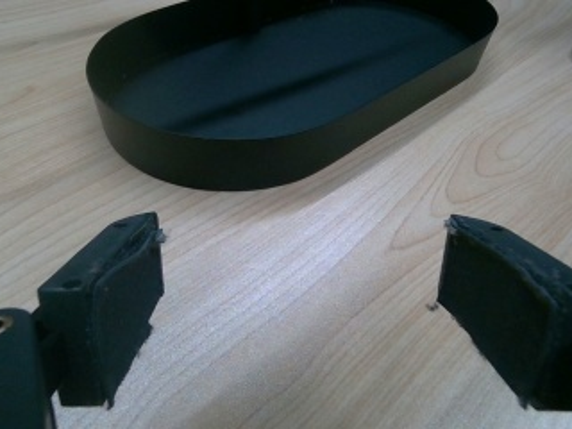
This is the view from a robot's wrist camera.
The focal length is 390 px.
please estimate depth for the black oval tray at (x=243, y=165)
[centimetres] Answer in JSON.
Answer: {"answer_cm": 17.4}
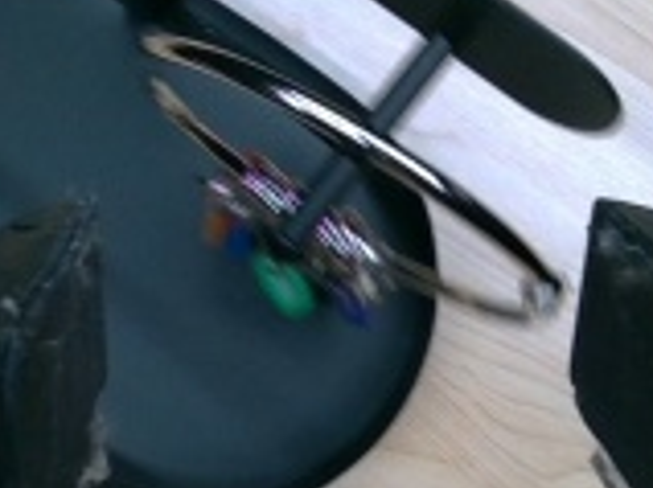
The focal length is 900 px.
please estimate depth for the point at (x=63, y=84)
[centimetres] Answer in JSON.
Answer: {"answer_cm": 30.9}
